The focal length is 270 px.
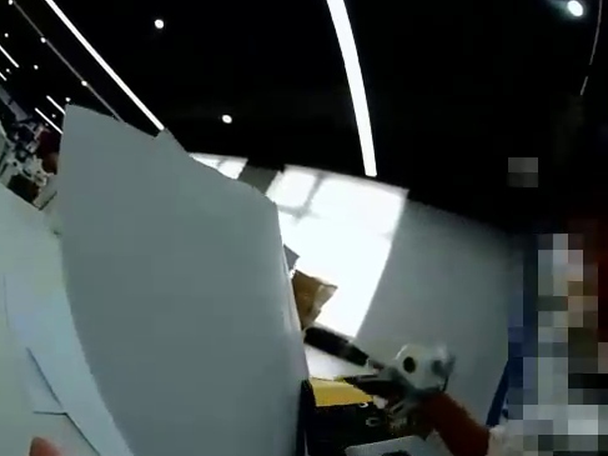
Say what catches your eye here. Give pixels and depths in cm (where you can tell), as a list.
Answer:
- large white sheet (174, 330)
- orange sleeve (461, 424)
- brown box (311, 294): 178.2 cm

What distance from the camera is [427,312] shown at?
2118mm

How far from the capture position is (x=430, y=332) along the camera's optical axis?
2007 mm

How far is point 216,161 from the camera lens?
13.788 ft

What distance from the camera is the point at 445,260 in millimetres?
2326

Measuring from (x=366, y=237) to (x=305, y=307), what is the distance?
51.39 inches

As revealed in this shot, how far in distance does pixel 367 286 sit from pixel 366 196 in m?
1.11

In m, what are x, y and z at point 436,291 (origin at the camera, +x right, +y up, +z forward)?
(1.249, -0.565, 2.198)

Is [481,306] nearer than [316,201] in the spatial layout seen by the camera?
Yes

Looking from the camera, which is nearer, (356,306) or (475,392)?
(475,392)

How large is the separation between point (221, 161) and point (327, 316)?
121.24 inches

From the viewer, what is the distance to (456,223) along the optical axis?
248.2 cm

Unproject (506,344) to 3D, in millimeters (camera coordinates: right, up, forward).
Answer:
(1826, -957, 1653)

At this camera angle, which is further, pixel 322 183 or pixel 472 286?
pixel 322 183

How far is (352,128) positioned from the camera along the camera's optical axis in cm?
271.7

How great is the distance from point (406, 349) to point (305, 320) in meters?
1.49

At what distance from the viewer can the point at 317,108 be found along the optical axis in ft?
8.68

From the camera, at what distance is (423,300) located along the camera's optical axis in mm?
2193
